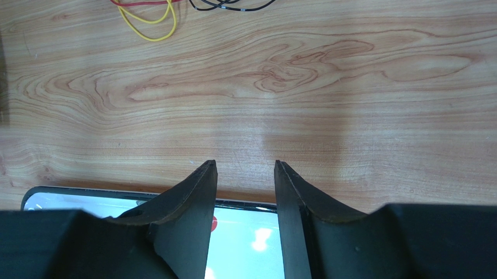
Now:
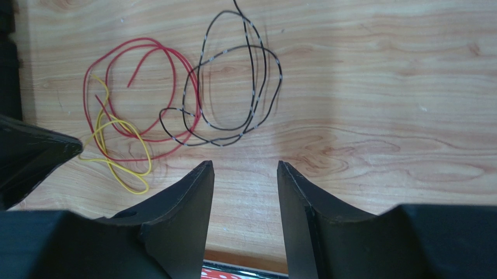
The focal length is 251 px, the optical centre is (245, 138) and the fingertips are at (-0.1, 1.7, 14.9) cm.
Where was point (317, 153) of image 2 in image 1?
[283, 64]
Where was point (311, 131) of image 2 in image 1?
[276, 39]
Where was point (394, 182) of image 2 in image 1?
[368, 87]
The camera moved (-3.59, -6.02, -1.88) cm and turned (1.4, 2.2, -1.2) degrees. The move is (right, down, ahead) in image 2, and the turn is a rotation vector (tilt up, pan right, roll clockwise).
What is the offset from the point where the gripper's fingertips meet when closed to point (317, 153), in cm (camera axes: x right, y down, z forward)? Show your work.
In image 1: (283, 64)
Lens distortion: small
Without the rotation = (283, 64) rotated by (-1.4, -2.2, 1.2) degrees = (274, 72)
Parallax in y = 72 - 153 = -81 px
Pixels from centre = 72 - 138 = -66 px
Depth = (focal length · move down - pixels from centre · move ahead) / parallax = (251 · (-6.02) - (-66) · (-1.88)) / (-81) = (-1511.02 - 124.08) / (-81) = -1635.1 / (-81) = 20.2 cm
Right of the camera = (x - centre x) · depth / focal length = (317 - 245) · 20.2 / 251 = 5.8 cm
Down from the camera = (y - centre y) · depth / focal length = (153 - 138) · 20.2 / 251 = 1.2 cm
Offset = (right, down, depth) - fingertips = (5.8, 1.2, 20.2) - (-0.1, 1.7, 14.9) = (5.9, -0.5, 5.3) cm
Between the fingers? no
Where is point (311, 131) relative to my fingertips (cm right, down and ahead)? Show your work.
In image 1: (276, 39)
Lens distortion: small
Without the rotation = (276, 39) rotated by (-1.4, -2.2, 1.2) degrees = (268, 47)
Parallax in y = 47 - 131 = -84 px
Pixels from centre = 47 - 138 = -91 px
Depth = (focal length · move down - pixels from centre · move ahead) / parallax = (251 · (-6.02) - (-91) · (-1.88)) / (-84) = (-1511.02 - 171.08) / (-84) = -1682.1 / (-84) = 20.0 cm
Right of the camera = (x - centre x) · depth / focal length = (311 - 245) · 20.0 / 251 = 5.3 cm
Down from the camera = (y - centre y) · depth / focal length = (131 - 138) · 20.0 / 251 = -0.6 cm
Offset = (right, down, depth) - fingertips = (5.3, -0.6, 20.0) - (-0.1, 1.7, 14.9) = (5.4, -2.3, 5.1) cm
Between the fingers? no
